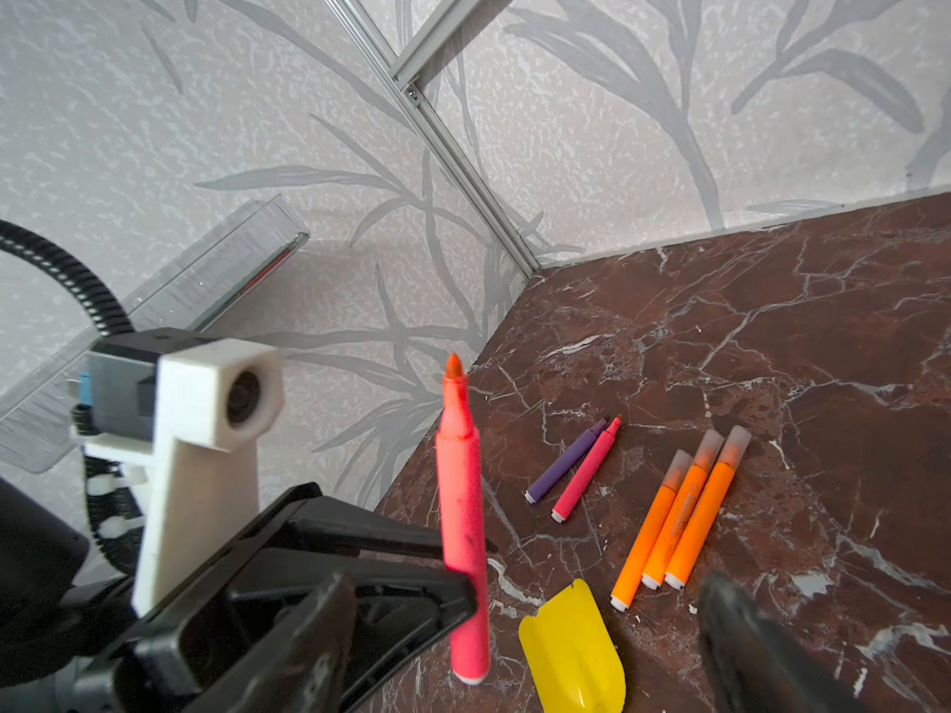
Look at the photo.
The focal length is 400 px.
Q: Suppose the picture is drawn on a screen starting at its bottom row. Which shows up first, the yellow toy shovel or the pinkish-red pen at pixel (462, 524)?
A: the yellow toy shovel
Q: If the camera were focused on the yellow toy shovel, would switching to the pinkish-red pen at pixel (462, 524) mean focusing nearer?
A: yes
